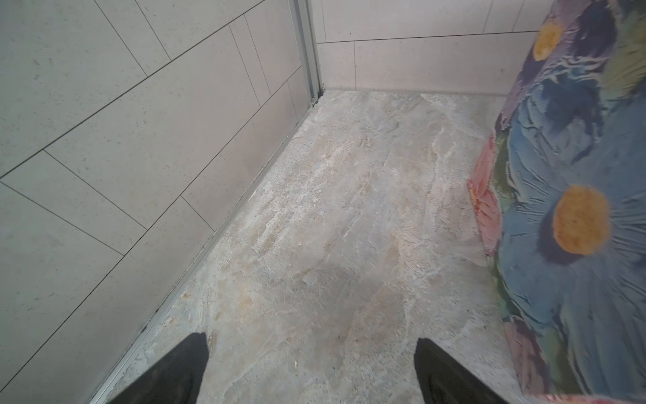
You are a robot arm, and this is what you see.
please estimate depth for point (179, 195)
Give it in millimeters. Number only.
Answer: 298
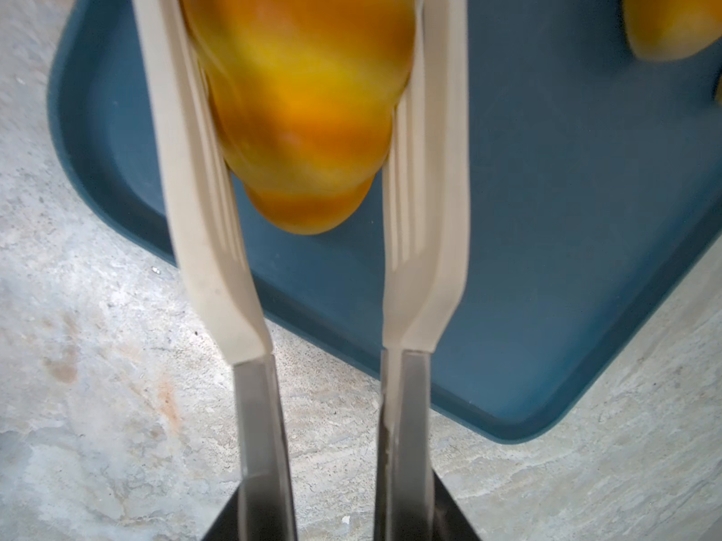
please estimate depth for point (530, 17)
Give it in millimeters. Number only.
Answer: 129
